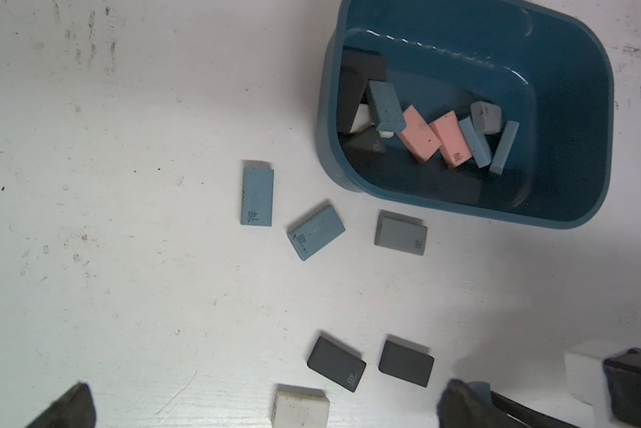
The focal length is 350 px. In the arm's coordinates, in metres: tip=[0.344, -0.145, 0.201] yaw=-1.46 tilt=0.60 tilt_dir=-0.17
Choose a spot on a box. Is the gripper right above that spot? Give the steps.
Box: at (564, 122)
Where the gripper would land: (225, 294)
Error right in the image ~ 0.303 m
Error up in the image ~ 0.141 m
Image right, in the arm's axes = (cos(yaw), sin(yaw)) = (cos(-1.46), sin(-1.46)) = (0.111, -0.994)
Image up, in the arm's axes = (-sin(yaw), cos(yaw)) = (0.994, 0.111)
Move = error right * image right + error up * image up = 0.303 * (0.111, -0.994) + 0.141 * (0.994, 0.111) = (0.174, -0.286) m
New position = tip + move = (0.344, -0.145) + (0.174, -0.286) = (0.518, -0.431) m
Distance to move = sqrt(0.174**2 + (-0.286)**2) = 0.335 m
Lined up (within 0.02 m)? 0.335 >= 0.02, so no
